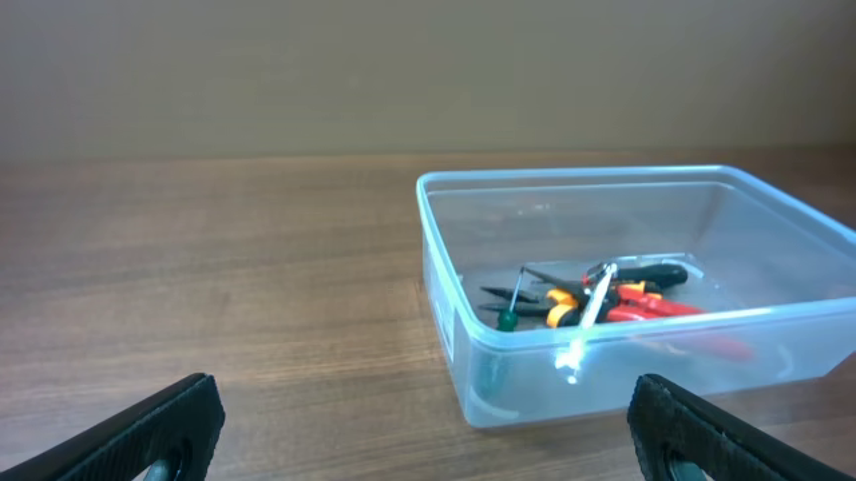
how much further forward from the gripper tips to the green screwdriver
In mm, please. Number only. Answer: 204
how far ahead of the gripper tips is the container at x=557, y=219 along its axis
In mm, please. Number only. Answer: 294
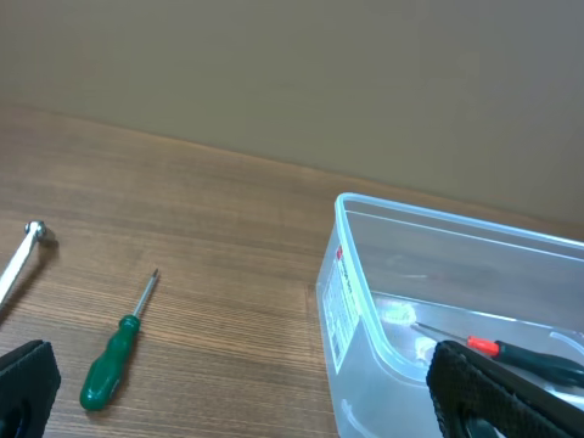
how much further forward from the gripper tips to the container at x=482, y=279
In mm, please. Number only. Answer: 244
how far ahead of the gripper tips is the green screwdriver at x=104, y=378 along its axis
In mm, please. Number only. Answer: 105
